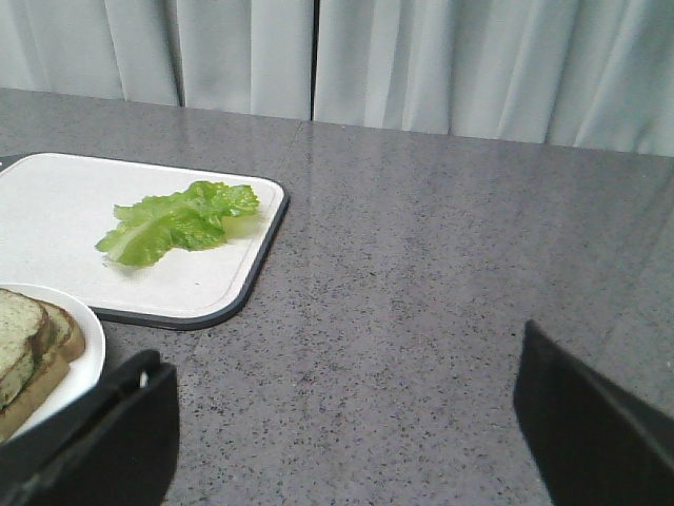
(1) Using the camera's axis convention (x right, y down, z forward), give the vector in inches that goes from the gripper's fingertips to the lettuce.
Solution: (-5.7, -1.9, 14.2)
